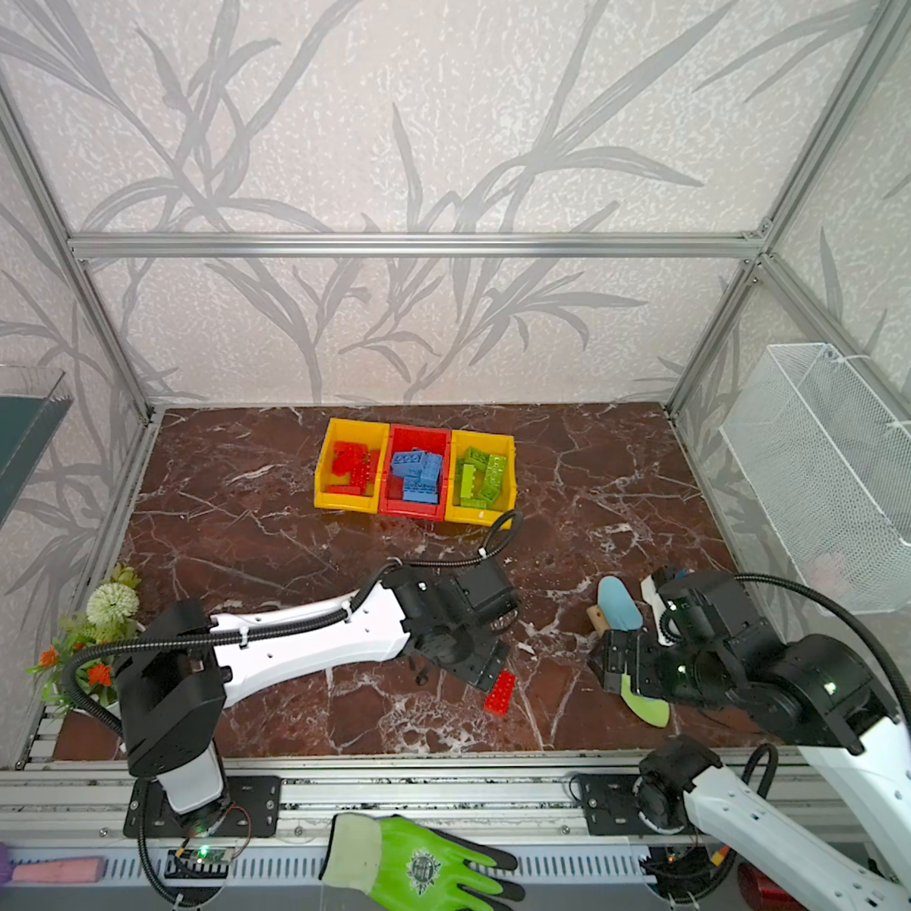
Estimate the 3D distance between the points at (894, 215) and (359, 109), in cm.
74.8
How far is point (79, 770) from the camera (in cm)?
79.5
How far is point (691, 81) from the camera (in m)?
0.798
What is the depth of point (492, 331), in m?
1.132
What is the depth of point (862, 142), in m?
0.787
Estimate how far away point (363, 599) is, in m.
0.530
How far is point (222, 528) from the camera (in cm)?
103.6
